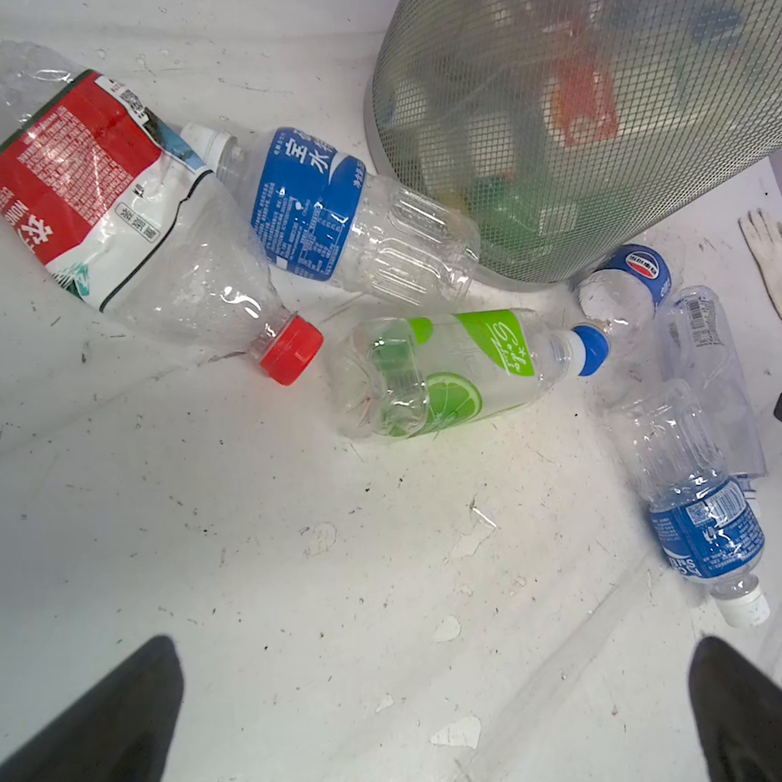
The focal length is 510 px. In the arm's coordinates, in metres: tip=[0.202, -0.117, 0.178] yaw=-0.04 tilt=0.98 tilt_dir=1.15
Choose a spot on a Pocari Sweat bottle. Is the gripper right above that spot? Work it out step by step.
Pocari Sweat bottle: at (705, 522)
Where the gripper would land: (251, 640)
Error right in the image ~ 0.275 m
Error up in the image ~ 0.062 m
Image right, in the arm's axes = (cos(yaw), sin(yaw)) = (cos(-0.04), sin(-0.04)) = (0.999, -0.040)
Image up, in the arm's axes = (-sin(yaw), cos(yaw)) = (0.040, 0.999)
Move = error right * image right + error up * image up = 0.275 * (0.999, -0.040) + 0.062 * (0.040, 0.999) = (0.277, 0.051) m
Goal = tip + move = (0.202, -0.117) + (0.277, 0.051) = (0.479, -0.066) m
Distance to move = sqrt(0.277**2 + 0.051**2) = 0.282 m
Lined up (within 0.02 m)? 0.282 >= 0.02, so no
